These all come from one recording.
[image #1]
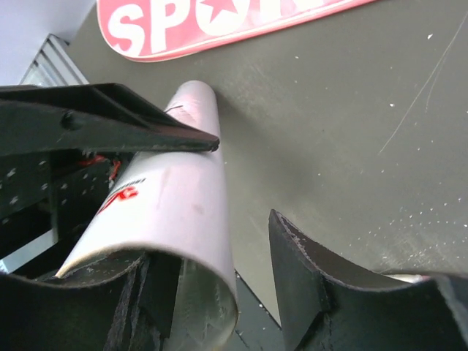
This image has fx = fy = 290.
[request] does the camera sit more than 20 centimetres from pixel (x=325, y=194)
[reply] yes
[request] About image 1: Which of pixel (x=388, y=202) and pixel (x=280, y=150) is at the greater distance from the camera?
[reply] pixel (x=280, y=150)
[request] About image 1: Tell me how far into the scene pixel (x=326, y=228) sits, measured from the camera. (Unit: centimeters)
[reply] 39 centimetres
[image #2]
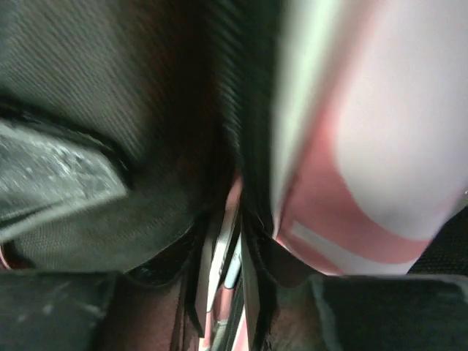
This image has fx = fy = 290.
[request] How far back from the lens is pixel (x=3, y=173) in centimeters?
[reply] 7 centimetres
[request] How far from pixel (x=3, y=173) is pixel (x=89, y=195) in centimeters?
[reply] 2 centimetres
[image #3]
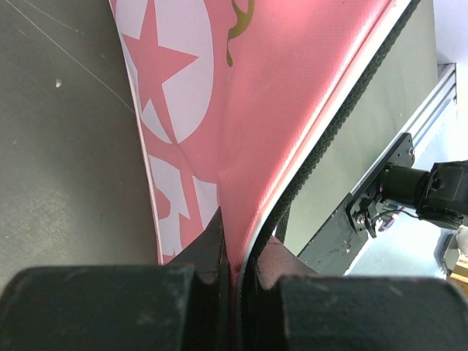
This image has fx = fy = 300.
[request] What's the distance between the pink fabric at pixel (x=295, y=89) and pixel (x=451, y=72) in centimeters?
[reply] 70 centimetres
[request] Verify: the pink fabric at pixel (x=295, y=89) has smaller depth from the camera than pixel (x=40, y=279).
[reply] no
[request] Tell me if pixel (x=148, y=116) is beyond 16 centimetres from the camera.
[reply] yes
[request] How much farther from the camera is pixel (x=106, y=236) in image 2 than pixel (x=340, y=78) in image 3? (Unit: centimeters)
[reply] 4 centimetres
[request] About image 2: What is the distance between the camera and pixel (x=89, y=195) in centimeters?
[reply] 8 centimetres
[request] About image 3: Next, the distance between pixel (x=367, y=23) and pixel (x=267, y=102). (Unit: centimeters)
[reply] 3 centimetres
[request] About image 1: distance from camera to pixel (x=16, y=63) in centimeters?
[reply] 63 centimetres
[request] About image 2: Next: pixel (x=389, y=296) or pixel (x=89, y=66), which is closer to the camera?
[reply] pixel (x=389, y=296)
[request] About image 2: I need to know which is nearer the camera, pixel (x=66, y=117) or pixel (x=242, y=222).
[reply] pixel (x=66, y=117)
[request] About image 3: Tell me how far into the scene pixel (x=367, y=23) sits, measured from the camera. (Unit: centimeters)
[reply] 7 centimetres
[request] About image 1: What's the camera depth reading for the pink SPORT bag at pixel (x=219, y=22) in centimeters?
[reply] 43 centimetres
